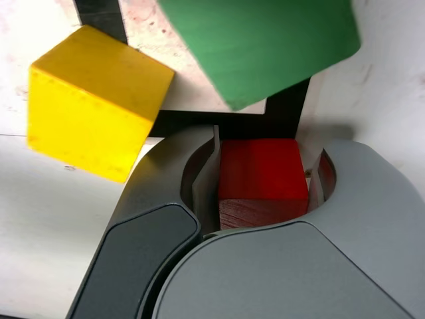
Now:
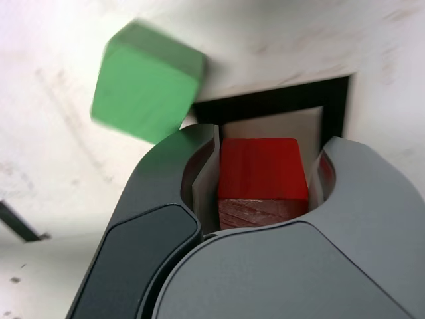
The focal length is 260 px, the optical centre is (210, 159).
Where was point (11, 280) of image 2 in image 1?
out of view
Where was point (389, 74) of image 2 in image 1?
out of view
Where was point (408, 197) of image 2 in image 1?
on the gripper
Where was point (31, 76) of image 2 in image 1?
out of view
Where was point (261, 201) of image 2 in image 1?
moved
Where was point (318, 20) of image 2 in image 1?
out of view
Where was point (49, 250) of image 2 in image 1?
out of view
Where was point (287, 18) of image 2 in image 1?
out of view
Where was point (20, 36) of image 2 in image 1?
out of view
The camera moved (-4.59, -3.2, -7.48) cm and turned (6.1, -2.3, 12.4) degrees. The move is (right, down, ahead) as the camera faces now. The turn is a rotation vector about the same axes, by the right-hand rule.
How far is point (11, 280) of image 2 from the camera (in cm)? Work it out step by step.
Same point in image 1: out of view, so can't triangulate
Depth by eye ≈ 27.5 cm
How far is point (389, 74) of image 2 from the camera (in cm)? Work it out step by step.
Same point in image 1: out of view, so can't triangulate
Depth by eye ≈ 14.3 cm
